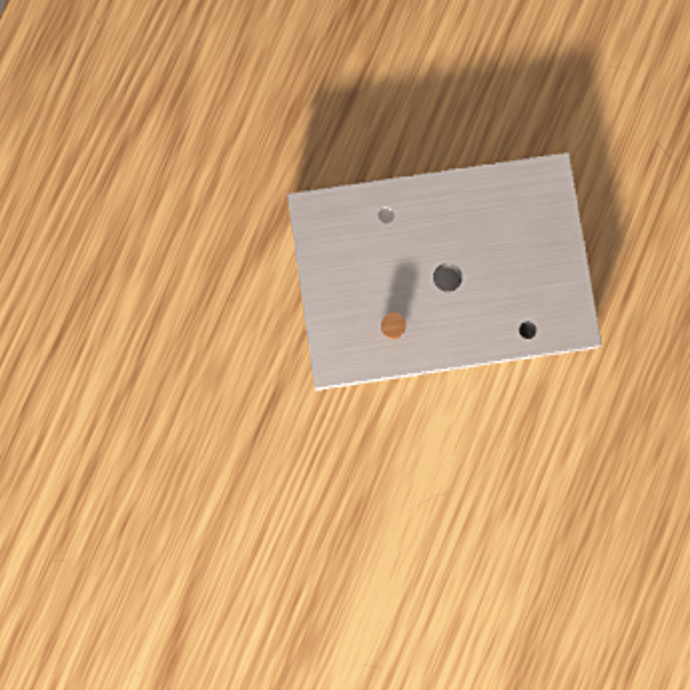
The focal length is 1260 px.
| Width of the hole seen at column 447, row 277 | 0.5 inches |
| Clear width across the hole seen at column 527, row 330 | 0.3 inches |
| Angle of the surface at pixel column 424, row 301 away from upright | 90° |
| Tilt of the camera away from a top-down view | 3° |
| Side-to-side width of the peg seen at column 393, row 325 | 0.4 inches |
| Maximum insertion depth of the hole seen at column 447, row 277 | 0.7 inches |
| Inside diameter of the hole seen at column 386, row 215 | 0.3 inches |
